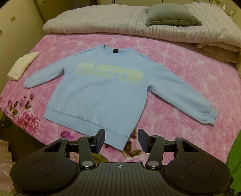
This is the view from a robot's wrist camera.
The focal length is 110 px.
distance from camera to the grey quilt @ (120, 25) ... 24.9 inches.
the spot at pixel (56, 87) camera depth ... 20.5 inches.
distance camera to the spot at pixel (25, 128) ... 17.6 inches.
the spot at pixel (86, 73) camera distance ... 21.1 inches.
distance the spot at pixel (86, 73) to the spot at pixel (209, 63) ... 31.0 inches.
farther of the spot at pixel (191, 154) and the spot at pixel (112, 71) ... The spot at pixel (112, 71).
